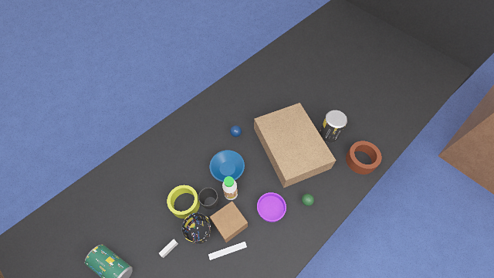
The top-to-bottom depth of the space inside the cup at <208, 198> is 6.2 cm.
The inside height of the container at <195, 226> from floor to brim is 6.7 cm.
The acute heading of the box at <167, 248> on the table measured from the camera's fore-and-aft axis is 45 deg.
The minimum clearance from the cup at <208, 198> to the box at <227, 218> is 2.2 cm.
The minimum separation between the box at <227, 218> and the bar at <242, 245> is 1.5 cm.
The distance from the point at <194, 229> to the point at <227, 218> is 11.9 cm.
